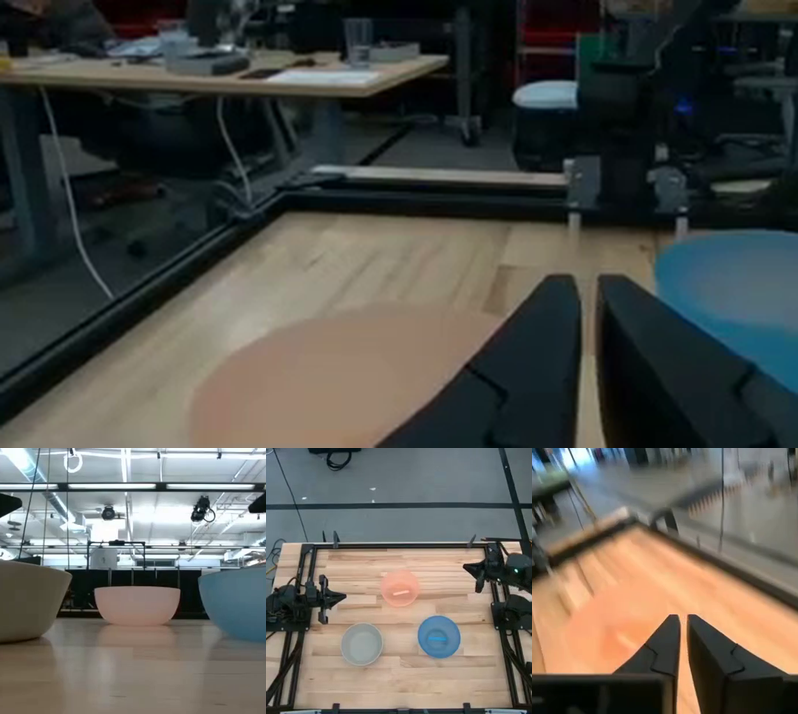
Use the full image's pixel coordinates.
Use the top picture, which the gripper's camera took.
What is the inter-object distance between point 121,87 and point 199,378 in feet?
7.103

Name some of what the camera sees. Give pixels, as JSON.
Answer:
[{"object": "pink bowl", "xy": [329, 378]}, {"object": "blue bowl", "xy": [797, 308]}]

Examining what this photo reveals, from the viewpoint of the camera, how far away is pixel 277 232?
815 millimetres

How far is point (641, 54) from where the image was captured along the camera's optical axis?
2.331ft

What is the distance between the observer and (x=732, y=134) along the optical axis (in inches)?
109.14

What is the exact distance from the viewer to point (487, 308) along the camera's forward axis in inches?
23.80

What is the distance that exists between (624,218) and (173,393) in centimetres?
46.2

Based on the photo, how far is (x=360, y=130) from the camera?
524.8cm

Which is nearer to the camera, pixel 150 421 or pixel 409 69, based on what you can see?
pixel 150 421

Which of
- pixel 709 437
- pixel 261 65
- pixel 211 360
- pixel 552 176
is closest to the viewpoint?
pixel 709 437

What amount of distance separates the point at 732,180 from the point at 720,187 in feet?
0.197

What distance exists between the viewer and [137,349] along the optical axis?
58.7 cm

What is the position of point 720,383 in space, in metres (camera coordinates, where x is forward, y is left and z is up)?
(0.068, -0.031, -0.015)

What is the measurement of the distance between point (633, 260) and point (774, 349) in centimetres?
27.8

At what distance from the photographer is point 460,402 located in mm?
68

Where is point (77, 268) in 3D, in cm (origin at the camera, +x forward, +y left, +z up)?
(350.1, 135.6, -18.7)

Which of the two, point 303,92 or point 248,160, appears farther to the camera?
point 248,160

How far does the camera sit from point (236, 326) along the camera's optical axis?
0.612m
